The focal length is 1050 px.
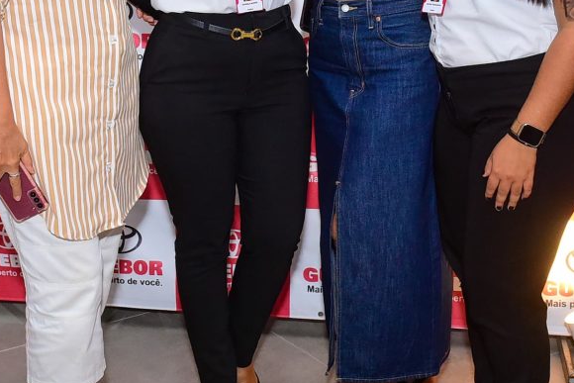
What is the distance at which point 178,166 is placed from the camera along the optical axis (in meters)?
2.33

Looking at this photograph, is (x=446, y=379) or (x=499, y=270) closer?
(x=499, y=270)

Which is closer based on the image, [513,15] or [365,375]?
[513,15]

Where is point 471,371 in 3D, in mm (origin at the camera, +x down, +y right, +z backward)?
(505, 521, -3054)

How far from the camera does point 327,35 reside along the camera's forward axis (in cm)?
233

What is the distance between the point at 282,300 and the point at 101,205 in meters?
1.22

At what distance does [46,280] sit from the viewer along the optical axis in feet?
7.25

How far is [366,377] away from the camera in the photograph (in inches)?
99.8

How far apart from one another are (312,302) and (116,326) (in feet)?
2.05

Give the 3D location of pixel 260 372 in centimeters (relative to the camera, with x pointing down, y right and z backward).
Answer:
(51, -8, -305)

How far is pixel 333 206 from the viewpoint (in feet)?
7.99

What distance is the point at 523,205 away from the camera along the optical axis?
6.99 feet

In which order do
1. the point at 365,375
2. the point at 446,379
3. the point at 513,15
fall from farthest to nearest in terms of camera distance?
the point at 446,379, the point at 365,375, the point at 513,15

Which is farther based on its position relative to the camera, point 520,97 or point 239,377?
point 239,377

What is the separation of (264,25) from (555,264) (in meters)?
1.37

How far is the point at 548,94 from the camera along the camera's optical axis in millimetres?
2014

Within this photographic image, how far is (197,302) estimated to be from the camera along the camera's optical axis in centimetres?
247

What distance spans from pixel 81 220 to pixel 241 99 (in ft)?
1.44

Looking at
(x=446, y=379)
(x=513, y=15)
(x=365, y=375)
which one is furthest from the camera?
(x=446, y=379)

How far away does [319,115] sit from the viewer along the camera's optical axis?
2422 millimetres

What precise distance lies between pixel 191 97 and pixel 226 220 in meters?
0.31

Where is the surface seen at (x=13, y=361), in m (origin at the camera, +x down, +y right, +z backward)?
(0.49, -0.80, -3.10)

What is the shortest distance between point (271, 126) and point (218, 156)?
0.14 meters
